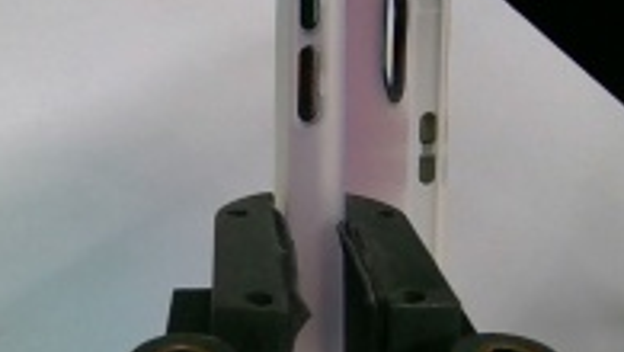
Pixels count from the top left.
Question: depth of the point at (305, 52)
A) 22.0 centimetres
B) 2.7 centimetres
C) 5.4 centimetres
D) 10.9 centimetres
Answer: D) 10.9 centimetres

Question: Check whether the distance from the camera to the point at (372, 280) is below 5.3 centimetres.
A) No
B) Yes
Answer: A) No

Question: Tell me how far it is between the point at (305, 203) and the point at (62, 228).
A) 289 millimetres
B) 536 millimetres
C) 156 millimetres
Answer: C) 156 millimetres

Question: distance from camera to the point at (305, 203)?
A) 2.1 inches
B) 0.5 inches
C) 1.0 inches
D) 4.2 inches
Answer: D) 4.2 inches

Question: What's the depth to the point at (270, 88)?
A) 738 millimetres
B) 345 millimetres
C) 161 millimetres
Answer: B) 345 millimetres

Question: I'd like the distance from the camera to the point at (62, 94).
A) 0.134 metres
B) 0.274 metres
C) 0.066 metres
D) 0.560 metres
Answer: B) 0.274 metres

